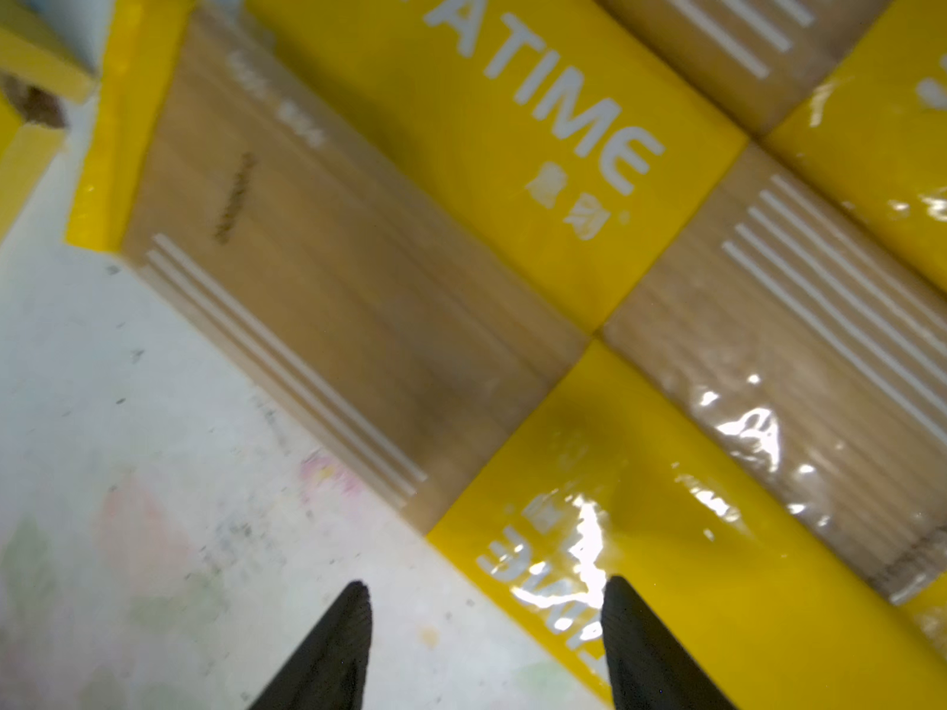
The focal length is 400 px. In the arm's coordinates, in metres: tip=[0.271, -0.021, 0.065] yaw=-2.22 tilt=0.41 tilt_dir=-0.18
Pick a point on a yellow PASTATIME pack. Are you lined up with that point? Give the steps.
Yellow PASTATIME pack: pixel (915, 134)
Going straight down, the gripper lands at: (490, 551)
Gap right in the picture ≈ 0.098 m
Gap up in the picture ≈ 0.101 m
Picture right, in the arm's axes = (cos(yaw), sin(yaw)) = (cos(-2.22), sin(-2.22)) = (-0.605, -0.797)
Picture up, in the arm's axes = (-sin(yaw), cos(yaw)) = (0.797, -0.605)
Move = gap right * picture right + gap up * picture up = 0.098 * (-0.605, -0.797) + 0.101 * (0.797, -0.605) = (0.021, -0.139) m
New position = tip + move = (0.271, -0.021) + (0.021, -0.139) = (0.292, -0.160) m
Length of the move = sqrt(0.021^2 + (-0.139)^2) = 0.141 m
Lined up (within 0.02 m)? 0.141 >= 0.02, so no
